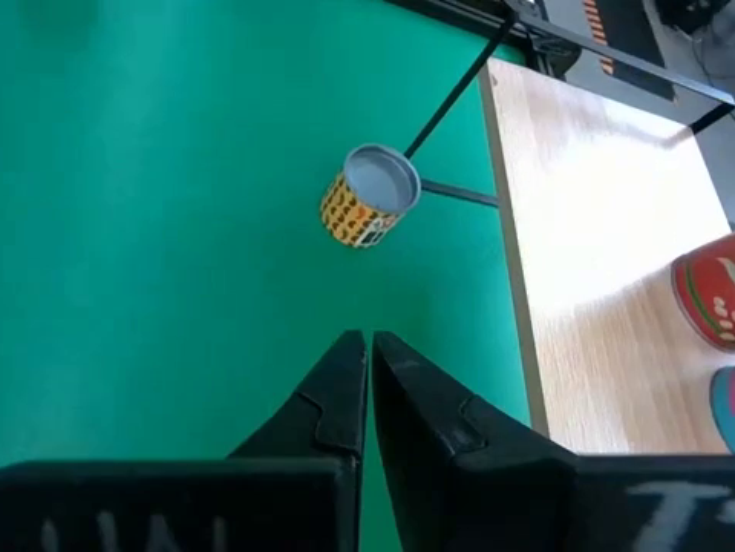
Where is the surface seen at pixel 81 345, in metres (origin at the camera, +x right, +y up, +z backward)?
(-0.180, -0.044, -0.298)

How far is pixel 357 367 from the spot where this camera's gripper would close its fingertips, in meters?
0.025

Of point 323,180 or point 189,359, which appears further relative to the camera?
point 323,180

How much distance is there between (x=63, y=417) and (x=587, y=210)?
0.343m

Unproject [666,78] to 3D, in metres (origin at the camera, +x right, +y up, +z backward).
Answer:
(0.216, 0.143, -0.374)

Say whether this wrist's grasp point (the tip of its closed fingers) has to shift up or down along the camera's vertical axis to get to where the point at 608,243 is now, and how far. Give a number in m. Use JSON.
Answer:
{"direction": "up", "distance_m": 0.038}

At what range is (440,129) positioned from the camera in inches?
20.77

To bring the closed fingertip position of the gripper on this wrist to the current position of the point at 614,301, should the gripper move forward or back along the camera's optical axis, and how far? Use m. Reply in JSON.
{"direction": "forward", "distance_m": 0.188}

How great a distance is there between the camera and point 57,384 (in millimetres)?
284

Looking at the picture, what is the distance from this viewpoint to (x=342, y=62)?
20.14 inches

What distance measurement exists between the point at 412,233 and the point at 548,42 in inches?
14.28

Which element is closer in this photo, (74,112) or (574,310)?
(574,310)

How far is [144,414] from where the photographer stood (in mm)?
298

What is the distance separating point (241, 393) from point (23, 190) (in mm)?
205

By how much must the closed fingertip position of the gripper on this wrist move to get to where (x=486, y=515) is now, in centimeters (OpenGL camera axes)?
(1.0, -0.5, 6.1)

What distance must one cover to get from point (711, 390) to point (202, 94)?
42.4cm

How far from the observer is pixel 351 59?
52.0 cm

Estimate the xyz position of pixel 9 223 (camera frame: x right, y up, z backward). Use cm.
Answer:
(-23.8, 3.5, -31.0)

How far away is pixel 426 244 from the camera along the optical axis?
1.480 ft

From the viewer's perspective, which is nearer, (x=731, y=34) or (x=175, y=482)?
(x=175, y=482)

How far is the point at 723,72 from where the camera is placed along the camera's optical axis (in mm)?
2967

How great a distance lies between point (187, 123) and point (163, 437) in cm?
25.1

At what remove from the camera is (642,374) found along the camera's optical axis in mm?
282

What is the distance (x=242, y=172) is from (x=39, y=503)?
1.288 ft

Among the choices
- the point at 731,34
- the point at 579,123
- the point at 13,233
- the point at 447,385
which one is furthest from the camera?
the point at 731,34

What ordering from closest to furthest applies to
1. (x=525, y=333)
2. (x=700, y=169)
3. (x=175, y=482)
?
(x=175, y=482)
(x=525, y=333)
(x=700, y=169)

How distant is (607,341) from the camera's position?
0.922 feet
